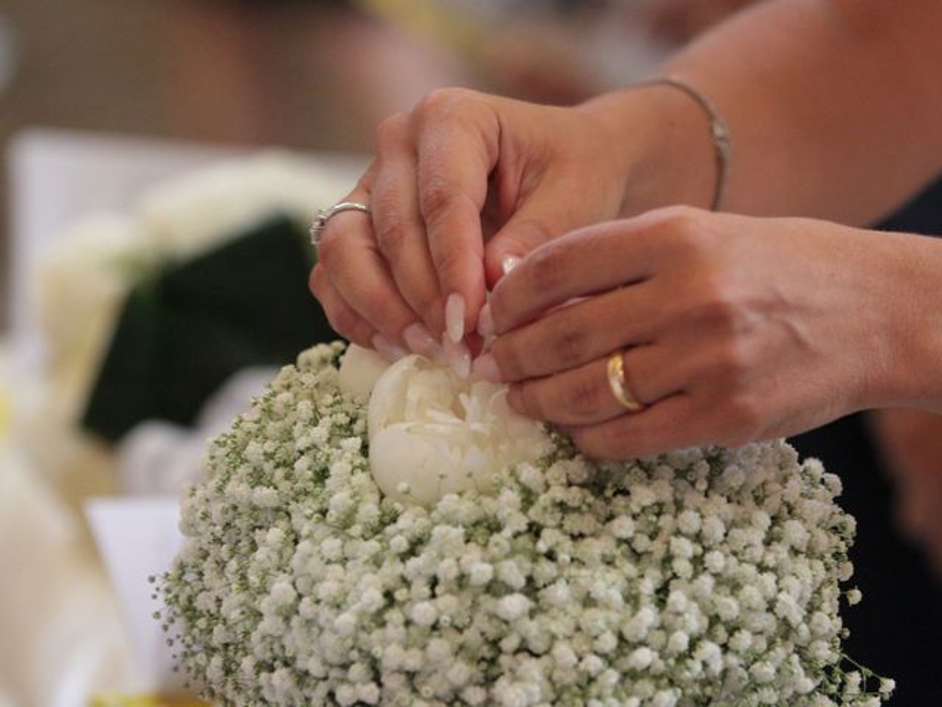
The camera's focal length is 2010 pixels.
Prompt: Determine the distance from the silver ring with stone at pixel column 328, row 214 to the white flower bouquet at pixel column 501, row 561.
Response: 160 millimeters

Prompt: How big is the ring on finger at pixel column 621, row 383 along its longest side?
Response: 17 millimeters

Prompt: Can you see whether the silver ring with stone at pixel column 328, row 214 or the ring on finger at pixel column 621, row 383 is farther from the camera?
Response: The silver ring with stone

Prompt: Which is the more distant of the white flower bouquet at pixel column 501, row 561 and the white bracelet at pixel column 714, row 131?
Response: The white bracelet

